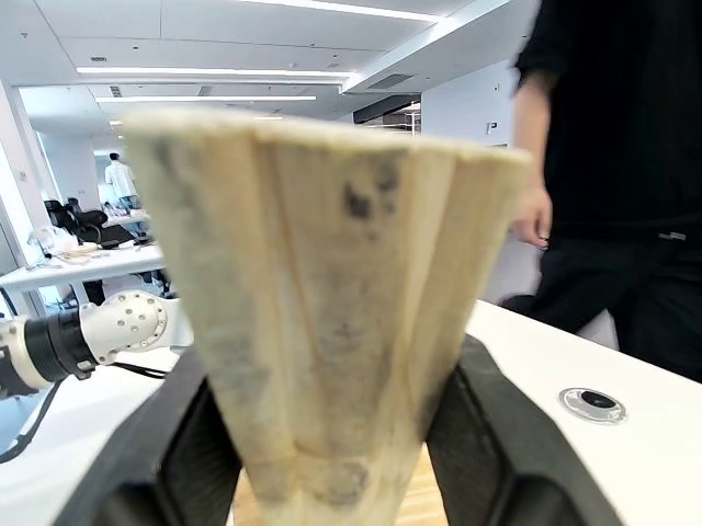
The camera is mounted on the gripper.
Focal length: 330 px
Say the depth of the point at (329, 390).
6.1 cm
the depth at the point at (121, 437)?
5.6 cm
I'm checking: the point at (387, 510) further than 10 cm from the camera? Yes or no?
no
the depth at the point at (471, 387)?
6.1 cm
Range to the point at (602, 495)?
5.1 cm
